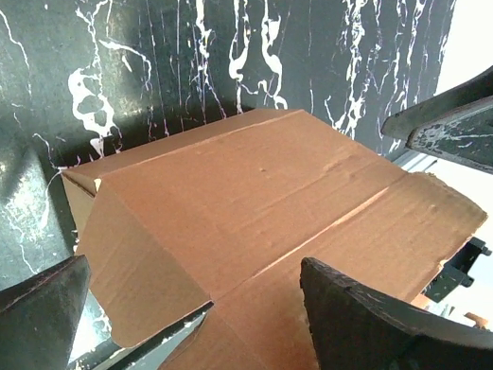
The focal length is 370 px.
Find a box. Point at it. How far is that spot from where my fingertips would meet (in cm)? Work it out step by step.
Where the fingertips would meet: at (191, 262), depth ≈ 14.9 cm
Box: at (204, 215), depth ≈ 18.0 cm
Ahead = object depth − fingertip depth = 18.0 − 14.9 = 3.1 cm
Right of the fingertips ≈ 0.6 cm
Down from the fingertips ≈ -1.9 cm
Distance = √(ahead² + right² + down²) = √(3.1² + 0.6² + (-1.9)²) = 3.7 cm
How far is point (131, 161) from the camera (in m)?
0.21
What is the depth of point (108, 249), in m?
0.19
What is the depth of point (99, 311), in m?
0.29
